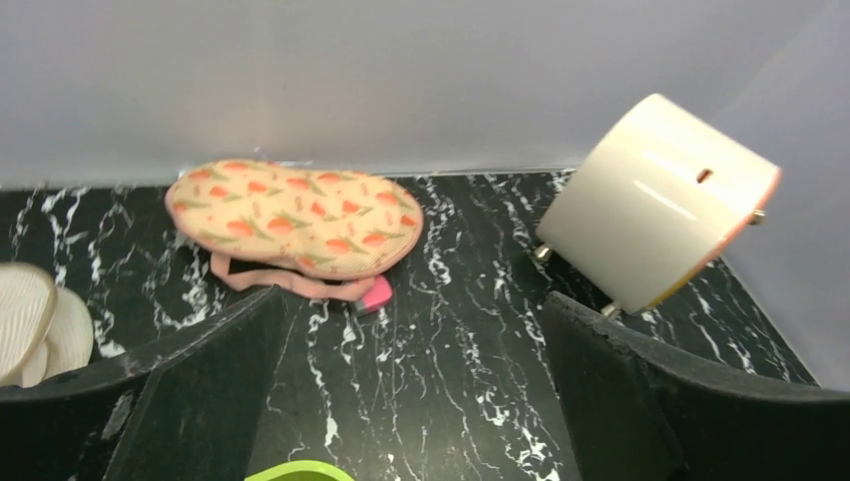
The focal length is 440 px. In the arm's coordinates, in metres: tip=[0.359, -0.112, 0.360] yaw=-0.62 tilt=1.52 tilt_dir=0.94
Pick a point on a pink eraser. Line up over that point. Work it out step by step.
Pink eraser: pixel (373, 301)
Going straight down, the gripper lands at: (322, 473)
Error right in the image ≈ 0.035 m
Error up in the image ≈ 0.186 m
Image right, in the arm's axes = (cos(yaw), sin(yaw)) = (cos(-0.62), sin(-0.62)) = (0.814, -0.581)
Image up, in the arm's axes = (-sin(yaw), cos(yaw)) = (0.581, 0.814)
Move = error right × image right + error up × image up = 0.035 × (0.814, -0.581) + 0.186 × (0.581, 0.814) = (0.137, 0.131) m
New position = tip + move = (0.359, -0.112) + (0.137, 0.131) = (0.496, 0.019) m
Length of the move = √(0.137² + 0.131²) = 0.190 m
Lined up before moving (within 0.02 m)? 0.190 ≥ 0.02, so no
